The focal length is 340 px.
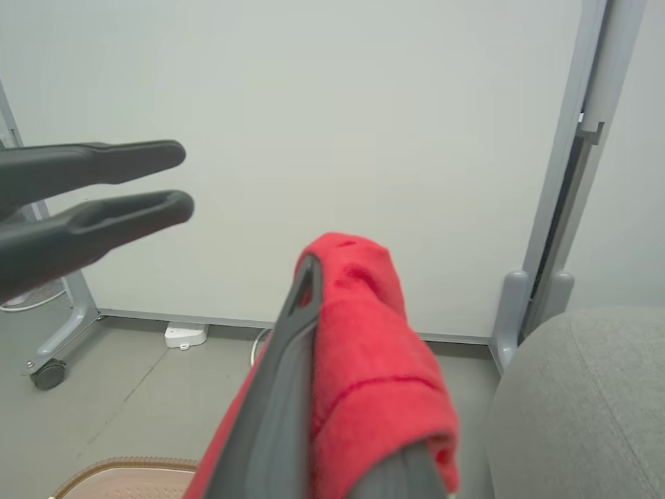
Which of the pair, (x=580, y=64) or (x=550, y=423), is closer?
(x=550, y=423)

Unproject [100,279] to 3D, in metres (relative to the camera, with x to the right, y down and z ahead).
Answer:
(-0.535, 0.070, 0.768)

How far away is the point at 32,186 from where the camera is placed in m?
0.114

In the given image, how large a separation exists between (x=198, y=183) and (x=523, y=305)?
2.166ft

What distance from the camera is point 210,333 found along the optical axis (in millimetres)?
844

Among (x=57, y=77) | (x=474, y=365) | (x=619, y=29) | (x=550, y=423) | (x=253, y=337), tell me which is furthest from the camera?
(x=253, y=337)

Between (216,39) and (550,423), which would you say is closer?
(550,423)

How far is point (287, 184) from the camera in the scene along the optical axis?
600 mm

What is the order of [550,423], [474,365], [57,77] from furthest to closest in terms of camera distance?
[474,365] → [57,77] → [550,423]

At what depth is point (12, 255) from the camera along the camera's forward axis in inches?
2.99

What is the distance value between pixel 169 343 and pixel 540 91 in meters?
0.885

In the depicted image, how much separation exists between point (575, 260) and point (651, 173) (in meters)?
0.176

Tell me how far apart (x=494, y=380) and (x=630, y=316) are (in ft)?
1.336

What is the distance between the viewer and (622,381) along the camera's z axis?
27.7cm

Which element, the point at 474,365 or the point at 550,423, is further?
the point at 474,365

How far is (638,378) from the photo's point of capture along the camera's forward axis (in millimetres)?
273

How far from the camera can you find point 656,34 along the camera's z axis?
0.427 metres

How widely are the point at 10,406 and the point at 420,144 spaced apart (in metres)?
0.943

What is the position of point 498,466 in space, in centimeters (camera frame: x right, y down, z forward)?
(19.7, 25.9, 39.8)

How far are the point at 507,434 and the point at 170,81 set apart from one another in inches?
27.31

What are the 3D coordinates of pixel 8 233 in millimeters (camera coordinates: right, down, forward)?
(-76, -4, 76)

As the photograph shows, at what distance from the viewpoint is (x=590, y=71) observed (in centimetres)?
46.7

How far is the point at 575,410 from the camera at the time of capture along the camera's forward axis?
28.6 centimetres
